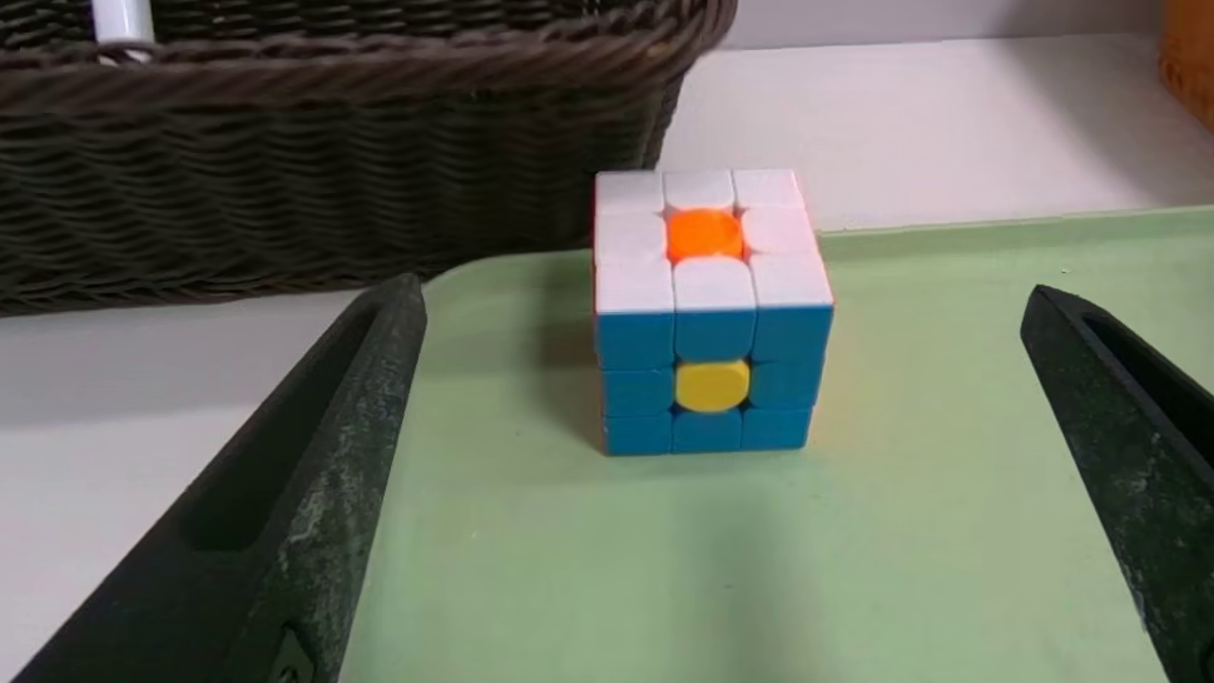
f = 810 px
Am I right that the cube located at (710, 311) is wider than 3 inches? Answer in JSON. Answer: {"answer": false}
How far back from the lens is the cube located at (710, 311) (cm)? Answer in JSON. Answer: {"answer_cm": 18.5}
